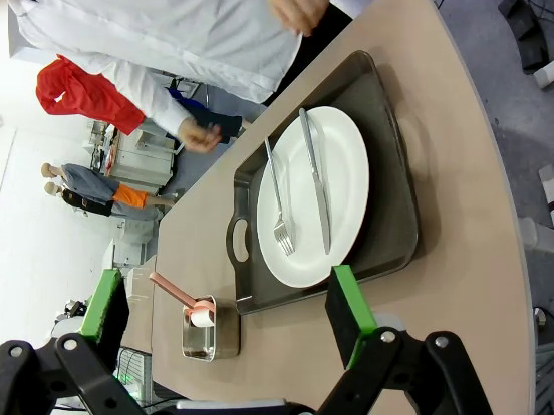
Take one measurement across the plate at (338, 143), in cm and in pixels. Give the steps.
True span ≈ 25.5 cm
Opposite edges: (295, 287), (331, 107)
Span in pixels = √((331 - 295)² + (287 - 107)²) = 184 px
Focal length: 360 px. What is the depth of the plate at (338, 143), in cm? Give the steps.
Distance from the camera = focal length × true span / span in pixels = 360 × 25.5 / 184 = 49.9 cm
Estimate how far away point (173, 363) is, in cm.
94.0
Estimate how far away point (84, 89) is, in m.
2.327
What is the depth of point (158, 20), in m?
0.611
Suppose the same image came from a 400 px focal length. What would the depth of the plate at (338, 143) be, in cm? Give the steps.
Distance from the camera = focal length × true span / span in pixels = 400 × 25.5 / 184 = 55.4 cm
